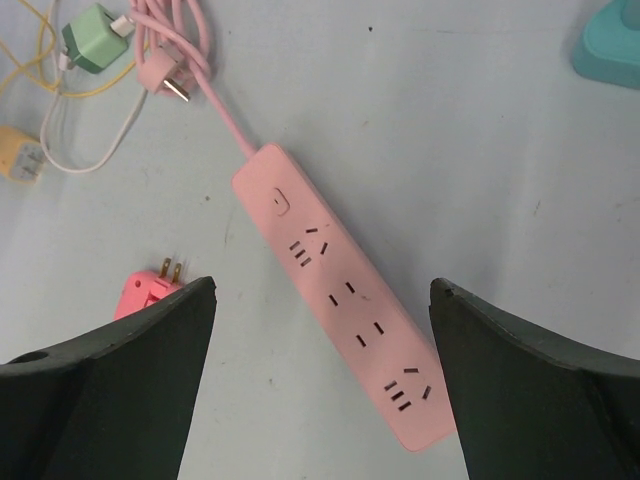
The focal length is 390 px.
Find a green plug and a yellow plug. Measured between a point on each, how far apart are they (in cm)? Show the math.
Green plug: pixel (94, 44), depth ~ 33.5 cm
Yellow plug: pixel (21, 152), depth ~ 35.6 cm
Gap in the image plane ~ 11.9 cm
Depth gap = 35.6 - 33.5 = 2.1 cm
Total distance = sqrt(gap in the image plane**2 + depth gap**2) = sqrt(11.9**2 + 2.1**2) = 12.1 cm
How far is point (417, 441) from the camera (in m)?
0.207
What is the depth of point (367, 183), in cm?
25.9
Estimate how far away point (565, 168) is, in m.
0.219
